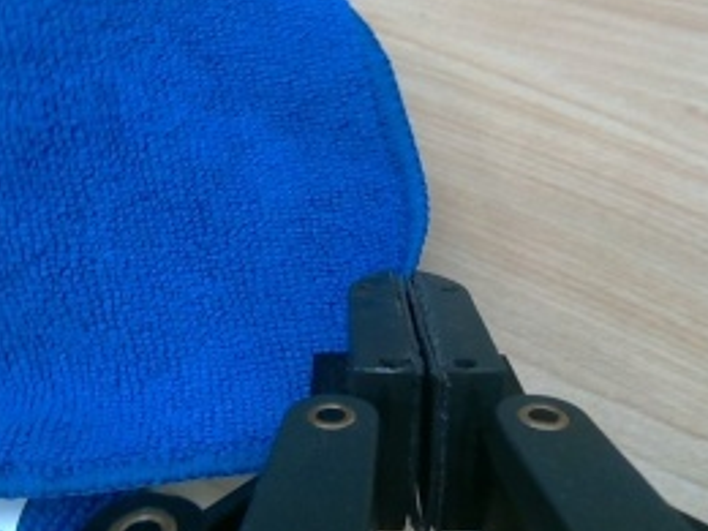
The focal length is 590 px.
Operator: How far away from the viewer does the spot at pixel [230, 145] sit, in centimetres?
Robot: 15.0 cm
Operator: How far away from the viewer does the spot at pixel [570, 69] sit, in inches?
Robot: 7.4 in
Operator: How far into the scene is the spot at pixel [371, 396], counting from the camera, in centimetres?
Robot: 7.6 cm
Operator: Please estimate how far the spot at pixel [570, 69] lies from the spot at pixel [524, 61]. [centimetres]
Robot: 1.4 cm
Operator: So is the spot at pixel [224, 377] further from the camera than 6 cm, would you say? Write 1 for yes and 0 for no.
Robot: 1
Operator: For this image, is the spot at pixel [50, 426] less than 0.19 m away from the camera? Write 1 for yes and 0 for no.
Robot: 1
